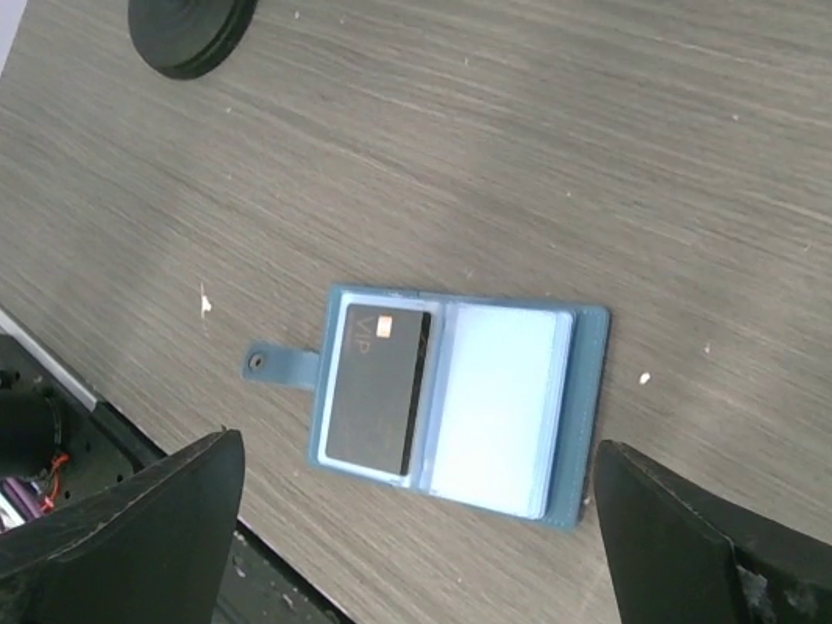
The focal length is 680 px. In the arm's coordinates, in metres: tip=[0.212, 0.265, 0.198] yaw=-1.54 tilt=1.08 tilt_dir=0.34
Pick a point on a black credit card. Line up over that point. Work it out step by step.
Black credit card: at (386, 334)
Going straight down, the gripper lands at: (612, 456)
Error right in the picture ≈ -0.113 m
Error up in the picture ≈ 0.064 m
Picture right, in the arm's axes = (cos(yaw), sin(yaw)) = (cos(-1.54), sin(-1.54)) = (0.031, -1.000)
Picture up, in the arm's axes = (-sin(yaw), cos(yaw)) = (1.000, 0.031)
Move = error right × picture right + error up × picture up = -0.113 × (0.031, -1.000) + 0.064 × (1.000, 0.031) = (0.060, 0.115) m
Target = tip + move = (0.212, 0.265) + (0.060, 0.115) = (0.272, 0.380) m
Length of the move = √(0.060² + 0.115²) = 0.130 m
Already lined up (within 0.02 m)? 0.130 ≥ 0.02, so no
